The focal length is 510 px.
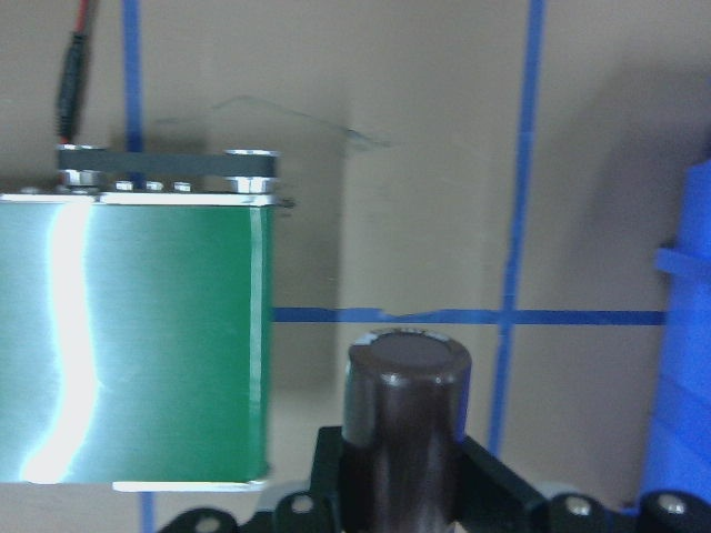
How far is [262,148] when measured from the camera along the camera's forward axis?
1.005 ft

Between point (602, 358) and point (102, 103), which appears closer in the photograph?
point (102, 103)

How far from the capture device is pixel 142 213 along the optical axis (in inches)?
9.73

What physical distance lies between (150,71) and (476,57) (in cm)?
18.9

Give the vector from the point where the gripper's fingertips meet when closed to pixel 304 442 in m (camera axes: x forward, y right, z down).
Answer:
(0.184, -0.049, 0.060)

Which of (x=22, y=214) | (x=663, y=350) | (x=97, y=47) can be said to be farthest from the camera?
(x=663, y=350)

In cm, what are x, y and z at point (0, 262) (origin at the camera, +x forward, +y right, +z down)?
(25.0, -17.7, 0.0)

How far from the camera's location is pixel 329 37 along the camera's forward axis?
29.6 cm

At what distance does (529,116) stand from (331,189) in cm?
12.7

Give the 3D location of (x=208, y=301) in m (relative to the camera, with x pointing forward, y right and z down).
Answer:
(0.258, -0.077, 0.019)

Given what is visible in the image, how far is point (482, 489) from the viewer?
0.371ft

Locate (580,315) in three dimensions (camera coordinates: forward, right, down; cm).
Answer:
(33.5, 14.3, 3.4)

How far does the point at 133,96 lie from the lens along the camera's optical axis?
0.979 feet

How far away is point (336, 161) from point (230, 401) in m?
0.150

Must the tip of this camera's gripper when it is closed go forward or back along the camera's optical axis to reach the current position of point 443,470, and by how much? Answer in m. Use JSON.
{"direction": "back", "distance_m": 0.038}

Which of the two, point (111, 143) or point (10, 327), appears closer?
point (10, 327)

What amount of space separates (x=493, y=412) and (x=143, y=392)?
0.220 meters

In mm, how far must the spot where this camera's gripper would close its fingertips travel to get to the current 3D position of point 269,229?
134

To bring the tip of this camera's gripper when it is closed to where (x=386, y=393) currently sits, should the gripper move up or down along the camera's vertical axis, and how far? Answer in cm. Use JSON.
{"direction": "up", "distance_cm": 3.0}

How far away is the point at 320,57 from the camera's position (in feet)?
0.978

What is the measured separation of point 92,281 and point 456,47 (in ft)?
0.775

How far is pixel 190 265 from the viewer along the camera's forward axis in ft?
0.833

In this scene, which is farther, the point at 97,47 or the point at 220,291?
the point at 97,47

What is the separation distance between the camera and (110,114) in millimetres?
300

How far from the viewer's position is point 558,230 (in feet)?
1.060

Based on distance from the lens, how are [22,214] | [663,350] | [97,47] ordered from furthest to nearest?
[663,350], [97,47], [22,214]

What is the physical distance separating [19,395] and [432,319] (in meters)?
0.234
